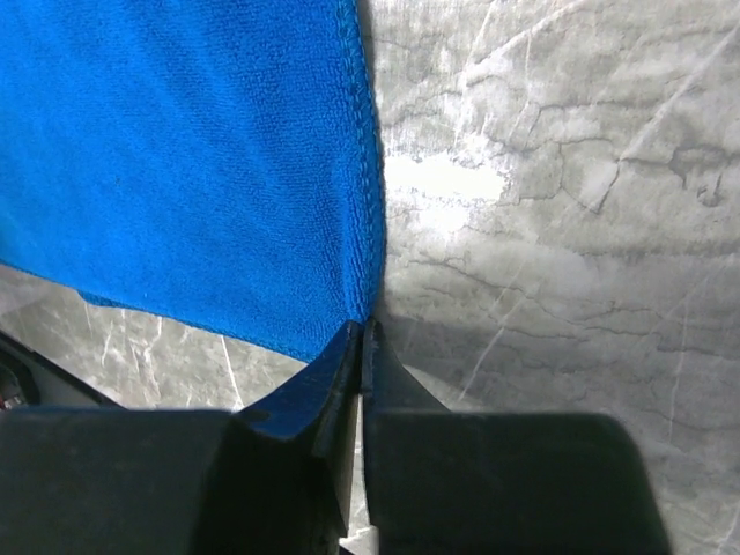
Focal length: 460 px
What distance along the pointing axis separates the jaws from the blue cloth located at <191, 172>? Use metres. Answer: Around 0.050 metres to go.
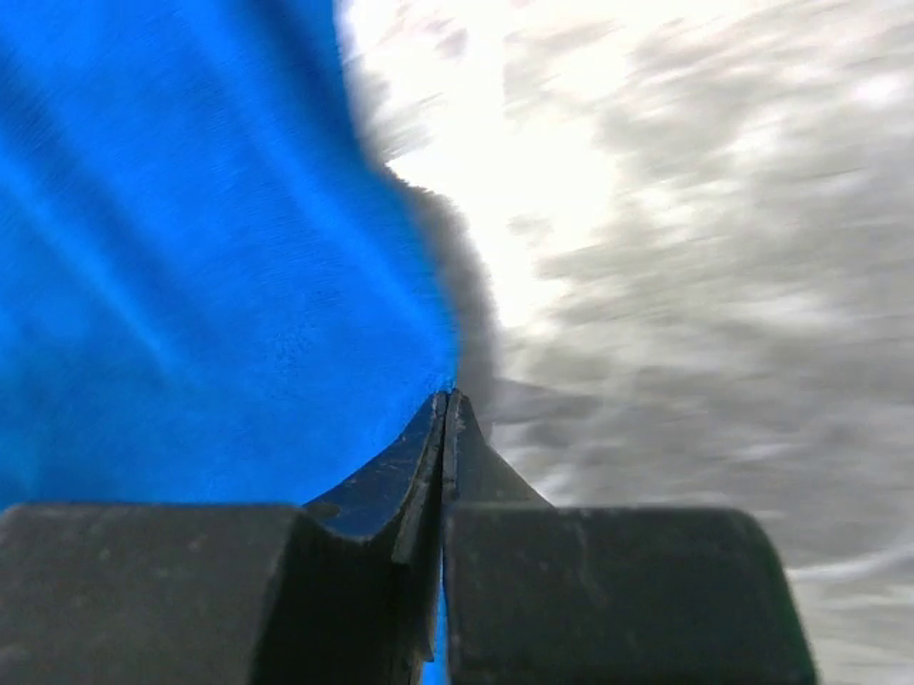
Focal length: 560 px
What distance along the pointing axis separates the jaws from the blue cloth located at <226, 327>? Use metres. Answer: Around 0.041 metres to go.
